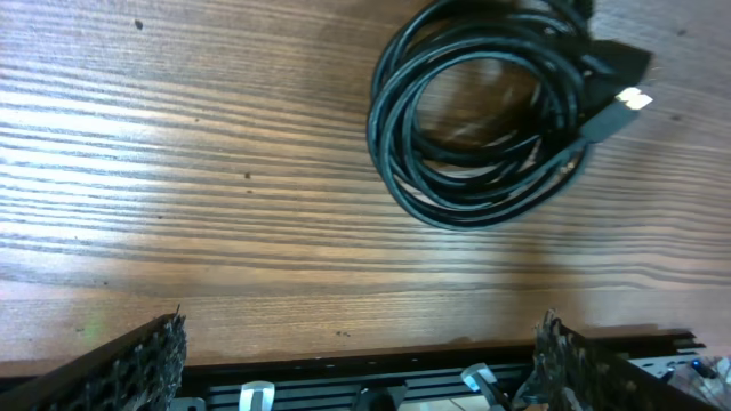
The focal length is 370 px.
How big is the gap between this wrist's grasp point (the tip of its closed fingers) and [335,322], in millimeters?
215

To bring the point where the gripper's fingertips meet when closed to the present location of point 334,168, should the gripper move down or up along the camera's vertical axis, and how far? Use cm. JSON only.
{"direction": "up", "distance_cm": 5.6}

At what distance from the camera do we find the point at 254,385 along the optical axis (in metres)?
0.295

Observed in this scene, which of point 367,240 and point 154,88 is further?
point 367,240

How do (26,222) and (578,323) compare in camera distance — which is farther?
(578,323)

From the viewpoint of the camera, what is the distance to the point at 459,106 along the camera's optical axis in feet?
0.681

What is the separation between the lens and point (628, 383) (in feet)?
0.213

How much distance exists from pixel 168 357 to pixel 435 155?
0.162 meters

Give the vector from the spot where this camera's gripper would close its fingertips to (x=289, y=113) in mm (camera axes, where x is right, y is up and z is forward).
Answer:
(-39, 82, 97)

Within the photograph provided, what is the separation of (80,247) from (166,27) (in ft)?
0.462

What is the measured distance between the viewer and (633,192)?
276 millimetres

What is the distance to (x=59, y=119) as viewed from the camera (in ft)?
0.566

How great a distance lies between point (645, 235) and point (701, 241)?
70mm

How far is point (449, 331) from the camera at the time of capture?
0.339 m

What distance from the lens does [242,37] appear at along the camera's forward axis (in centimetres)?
16.7

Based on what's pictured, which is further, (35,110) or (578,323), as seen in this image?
(578,323)

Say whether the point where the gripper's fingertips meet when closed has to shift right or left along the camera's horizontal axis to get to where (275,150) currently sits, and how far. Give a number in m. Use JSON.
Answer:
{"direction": "left", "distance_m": 0.048}

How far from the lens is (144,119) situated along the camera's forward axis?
0.180 meters

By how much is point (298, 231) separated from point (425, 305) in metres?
0.134

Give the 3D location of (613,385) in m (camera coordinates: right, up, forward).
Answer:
(0.046, -0.033, 0.068)

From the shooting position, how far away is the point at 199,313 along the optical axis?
26.6 cm

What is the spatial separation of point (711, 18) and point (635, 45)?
0.043 m

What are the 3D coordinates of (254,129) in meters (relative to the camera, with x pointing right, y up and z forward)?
(-0.059, 0.040, 0.193)

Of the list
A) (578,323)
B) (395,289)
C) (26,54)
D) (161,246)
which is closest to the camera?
(26,54)

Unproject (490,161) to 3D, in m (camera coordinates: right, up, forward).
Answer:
(0.072, 0.026, 0.215)

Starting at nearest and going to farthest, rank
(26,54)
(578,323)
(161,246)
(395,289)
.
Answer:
(26,54), (161,246), (395,289), (578,323)
